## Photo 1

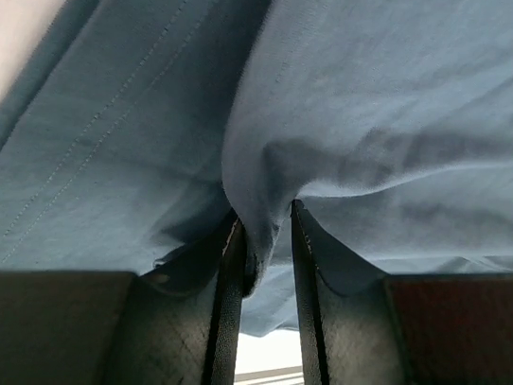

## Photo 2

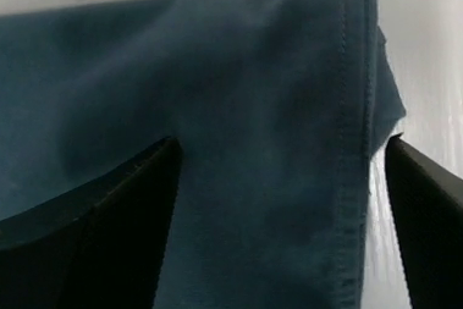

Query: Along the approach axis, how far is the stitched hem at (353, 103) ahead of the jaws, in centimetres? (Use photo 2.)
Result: approximately 0.7cm
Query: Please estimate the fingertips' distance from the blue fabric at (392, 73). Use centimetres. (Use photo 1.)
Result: approximately 6.8cm
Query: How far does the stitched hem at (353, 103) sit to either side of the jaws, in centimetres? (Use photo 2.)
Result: 2.1cm to the right
